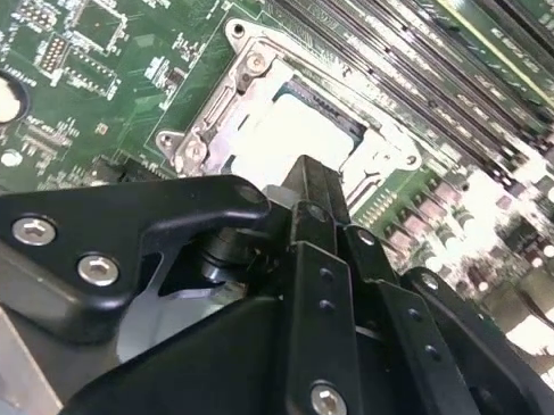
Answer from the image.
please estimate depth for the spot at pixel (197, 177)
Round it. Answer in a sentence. The camera is separated from the spot at pixel (197, 177) by 11cm.
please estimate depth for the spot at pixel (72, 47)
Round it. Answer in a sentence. The camera is separated from the spot at pixel (72, 47) by 18cm.
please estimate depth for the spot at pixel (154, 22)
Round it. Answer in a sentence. The camera is separated from the spot at pixel (154, 22) by 18cm.
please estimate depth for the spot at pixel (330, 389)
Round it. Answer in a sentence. The camera is separated from the spot at pixel (330, 389) by 7cm.
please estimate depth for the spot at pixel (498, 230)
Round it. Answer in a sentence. The camera is separated from the spot at pixel (498, 230) by 23cm.
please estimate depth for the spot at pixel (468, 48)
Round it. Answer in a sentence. The camera is separated from the spot at pixel (468, 48) by 18cm.
